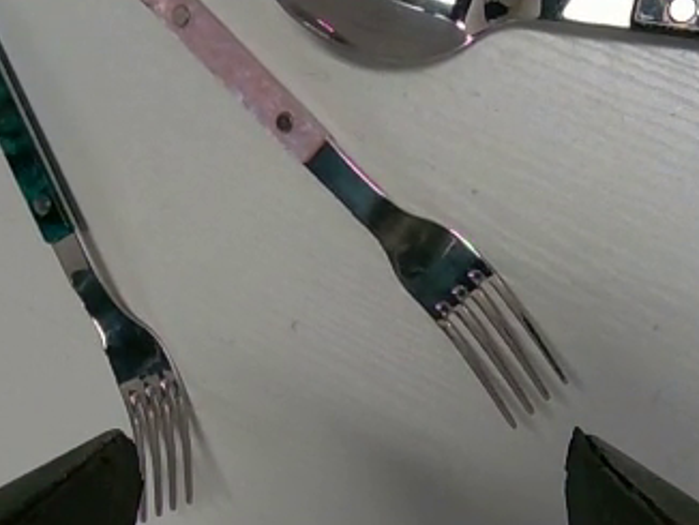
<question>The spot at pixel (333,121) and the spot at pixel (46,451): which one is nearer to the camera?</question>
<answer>The spot at pixel (333,121).</answer>
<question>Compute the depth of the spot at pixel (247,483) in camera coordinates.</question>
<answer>28.5 centimeters.</answer>
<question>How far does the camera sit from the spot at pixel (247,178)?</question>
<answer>27.3 centimeters.</answer>
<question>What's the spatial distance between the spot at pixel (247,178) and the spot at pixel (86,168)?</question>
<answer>6.0 centimeters.</answer>
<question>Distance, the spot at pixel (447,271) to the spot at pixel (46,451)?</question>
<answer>17.0 centimeters.</answer>
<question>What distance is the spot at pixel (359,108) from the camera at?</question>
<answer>25.9 centimeters.</answer>
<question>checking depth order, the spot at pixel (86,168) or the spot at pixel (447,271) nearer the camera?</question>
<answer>The spot at pixel (447,271).</answer>
